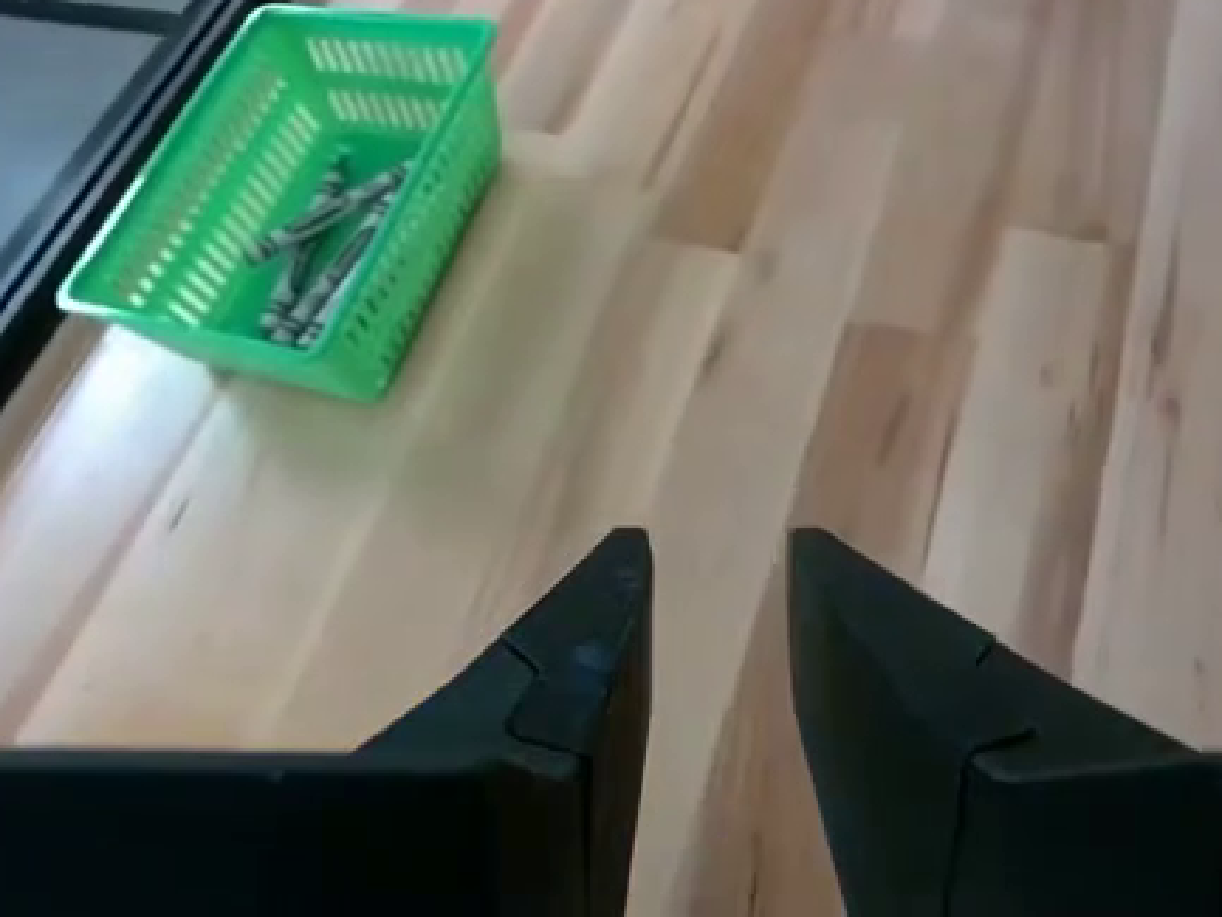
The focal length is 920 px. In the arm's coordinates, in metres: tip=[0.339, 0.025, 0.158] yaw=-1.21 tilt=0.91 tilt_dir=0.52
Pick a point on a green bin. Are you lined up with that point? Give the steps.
Green bin: pixel (334, 80)
Going straight down, the gripper lands at: (802, 798)
Error right in the picture ≈ -0.168 m
Error up in the picture ≈ 0.280 m
Picture right, in the arm's axes = (cos(yaw), sin(yaw)) = (cos(-1.21), sin(-1.21)) = (0.353, -0.936)
Picture up, in the arm's axes = (-sin(yaw), cos(yaw)) = (0.936, 0.353)
Move = error right × picture right + error up × picture up = -0.168 × (0.353, -0.936) + 0.280 × (0.936, 0.353) = (0.203, 0.256) m
Target = tip + move = (0.339, 0.025) + (0.203, 0.256) = (0.542, 0.281) m
Length of the move = √(0.203² + 0.256²) = 0.327 m
Lined up (within 0.02 m)? 0.327 ≥ 0.02, so no
